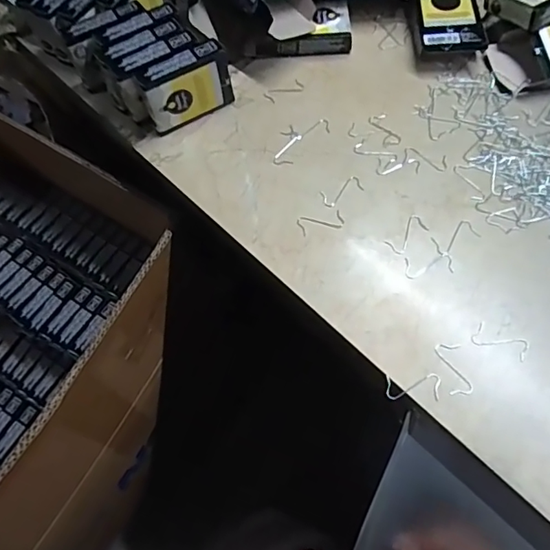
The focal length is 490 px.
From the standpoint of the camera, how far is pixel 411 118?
1.377ft

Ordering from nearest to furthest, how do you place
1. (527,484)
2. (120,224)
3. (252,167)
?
1. (527,484)
2. (252,167)
3. (120,224)

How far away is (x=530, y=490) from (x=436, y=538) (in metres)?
0.082

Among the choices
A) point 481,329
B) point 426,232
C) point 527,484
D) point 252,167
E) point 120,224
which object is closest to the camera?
point 527,484

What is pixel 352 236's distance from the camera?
0.374 m

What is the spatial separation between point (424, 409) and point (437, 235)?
129mm

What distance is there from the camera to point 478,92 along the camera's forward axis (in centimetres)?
42.9

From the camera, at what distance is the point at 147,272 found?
0.424 metres

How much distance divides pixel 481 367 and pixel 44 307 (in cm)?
45.0

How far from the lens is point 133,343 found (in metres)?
0.459

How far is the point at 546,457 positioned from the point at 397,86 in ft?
1.033

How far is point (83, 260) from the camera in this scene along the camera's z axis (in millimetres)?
572

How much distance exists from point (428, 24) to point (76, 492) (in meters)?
0.553

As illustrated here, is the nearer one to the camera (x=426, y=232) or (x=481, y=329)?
(x=481, y=329)

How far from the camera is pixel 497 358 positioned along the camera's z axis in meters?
0.327

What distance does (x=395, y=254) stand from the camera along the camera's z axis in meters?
0.365

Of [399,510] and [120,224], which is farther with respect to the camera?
[120,224]

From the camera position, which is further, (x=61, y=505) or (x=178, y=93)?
(x=61, y=505)

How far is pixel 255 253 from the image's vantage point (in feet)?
1.217

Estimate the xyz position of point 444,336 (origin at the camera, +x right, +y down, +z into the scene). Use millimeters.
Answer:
(115, 41, 335)

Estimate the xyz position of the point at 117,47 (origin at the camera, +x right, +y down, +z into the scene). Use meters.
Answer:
(-0.127, -0.183, 0.399)

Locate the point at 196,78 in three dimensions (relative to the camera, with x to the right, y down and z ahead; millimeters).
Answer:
(-63, -158, 399)

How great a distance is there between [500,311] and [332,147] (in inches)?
7.24
